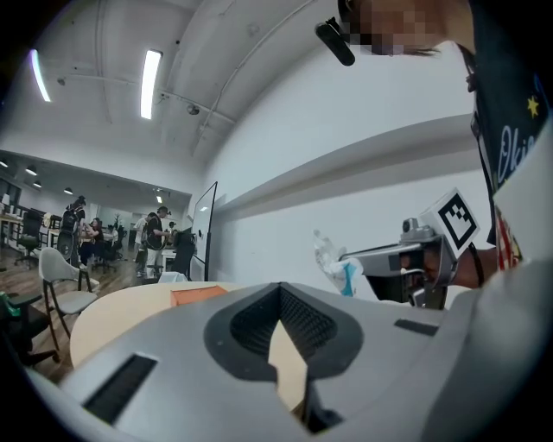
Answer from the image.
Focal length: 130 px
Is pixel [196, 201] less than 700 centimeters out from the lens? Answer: yes
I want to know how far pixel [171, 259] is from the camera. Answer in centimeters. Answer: 201.9 centimeters
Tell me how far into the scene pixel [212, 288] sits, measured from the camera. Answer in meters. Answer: 0.601 meters
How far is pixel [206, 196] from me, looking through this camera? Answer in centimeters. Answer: 165.3 centimeters
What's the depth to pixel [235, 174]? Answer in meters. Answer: 1.357 meters
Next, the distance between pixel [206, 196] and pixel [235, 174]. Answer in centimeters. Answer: 62.2 centimeters
